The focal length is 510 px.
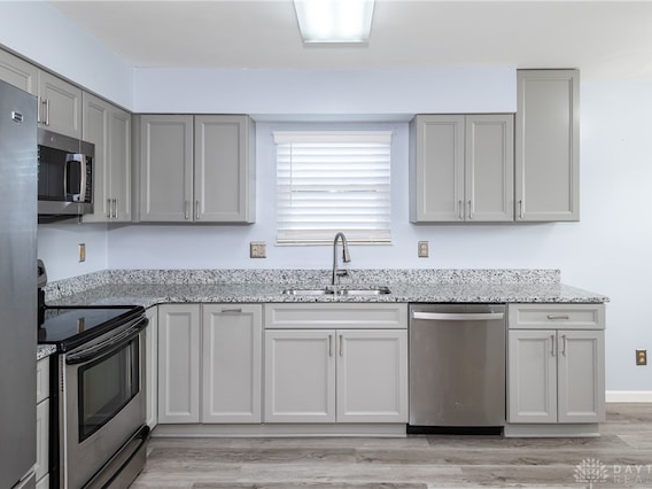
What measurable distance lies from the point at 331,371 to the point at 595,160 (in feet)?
8.16

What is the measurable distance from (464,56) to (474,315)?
1.62 metres

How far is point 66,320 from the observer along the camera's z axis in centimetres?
240

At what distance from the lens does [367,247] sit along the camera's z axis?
375cm

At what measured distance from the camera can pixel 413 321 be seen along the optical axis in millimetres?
3088

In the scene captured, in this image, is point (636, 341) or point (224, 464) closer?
point (224, 464)

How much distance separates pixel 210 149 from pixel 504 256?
223 cm

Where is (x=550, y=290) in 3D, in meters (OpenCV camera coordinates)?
(1.48, 0.31, 3.34)

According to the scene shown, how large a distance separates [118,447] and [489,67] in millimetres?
3140

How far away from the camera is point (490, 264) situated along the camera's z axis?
3731 mm

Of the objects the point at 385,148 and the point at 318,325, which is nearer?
the point at 318,325

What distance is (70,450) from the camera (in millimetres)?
2024

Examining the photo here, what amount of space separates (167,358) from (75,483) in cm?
113

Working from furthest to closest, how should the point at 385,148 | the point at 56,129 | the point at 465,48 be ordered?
the point at 385,148
the point at 465,48
the point at 56,129

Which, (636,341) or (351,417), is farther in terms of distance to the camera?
(636,341)

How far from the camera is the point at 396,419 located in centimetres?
312

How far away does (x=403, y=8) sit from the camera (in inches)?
99.0

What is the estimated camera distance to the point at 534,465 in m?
2.78

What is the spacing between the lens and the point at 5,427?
4.98ft

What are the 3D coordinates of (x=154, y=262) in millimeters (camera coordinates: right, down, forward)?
(-1258, 130, 3767)

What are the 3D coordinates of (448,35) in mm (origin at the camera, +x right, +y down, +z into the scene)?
(685, -1173, 2849)

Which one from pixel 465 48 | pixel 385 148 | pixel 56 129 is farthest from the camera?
pixel 385 148

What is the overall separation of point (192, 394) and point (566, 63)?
3.19 metres
